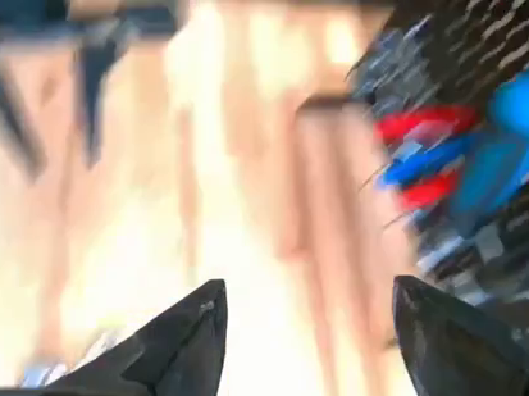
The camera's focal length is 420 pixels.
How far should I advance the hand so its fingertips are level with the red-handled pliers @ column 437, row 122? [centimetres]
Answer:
22.1 cm in the pointing direction.
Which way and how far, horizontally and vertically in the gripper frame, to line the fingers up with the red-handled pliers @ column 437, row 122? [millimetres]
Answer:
You'd move 115 mm right and 22 mm up.
